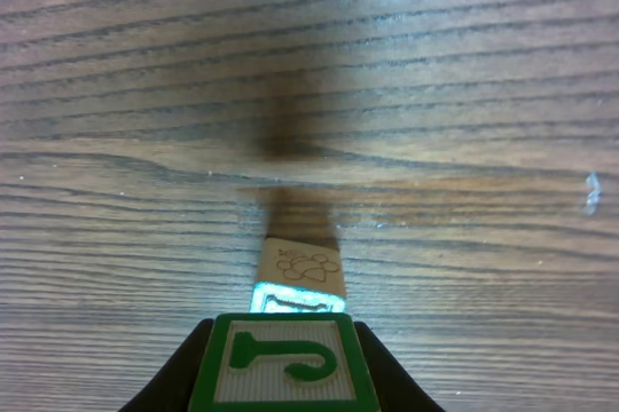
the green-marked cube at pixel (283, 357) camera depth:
7cm.
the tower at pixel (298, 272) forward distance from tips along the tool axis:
4cm.
